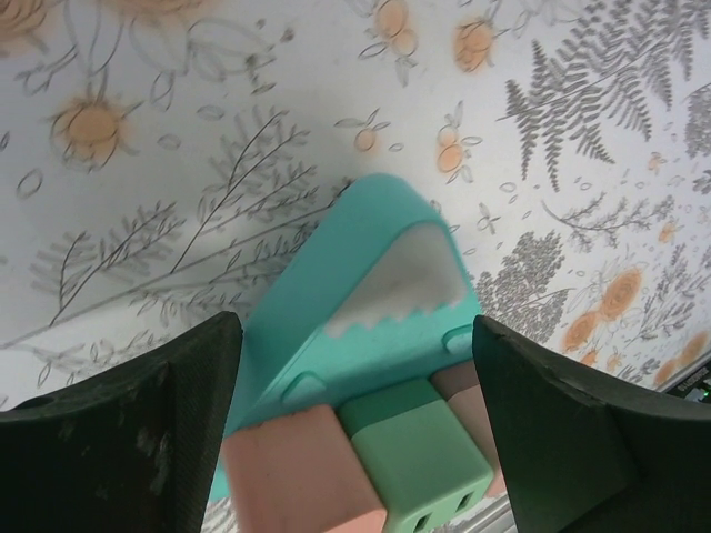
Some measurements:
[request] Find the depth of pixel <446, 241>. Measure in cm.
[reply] Estimated at 13.8 cm.
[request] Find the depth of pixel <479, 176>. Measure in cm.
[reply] I'd say 19.9 cm.
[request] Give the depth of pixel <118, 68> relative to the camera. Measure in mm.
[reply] The camera is 121 mm from pixel <118, 68>.
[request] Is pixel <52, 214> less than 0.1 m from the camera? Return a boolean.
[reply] False
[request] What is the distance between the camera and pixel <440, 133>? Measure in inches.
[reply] 7.1 in from the camera.
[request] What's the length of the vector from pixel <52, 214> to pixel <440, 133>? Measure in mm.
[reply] My estimate is 142 mm.
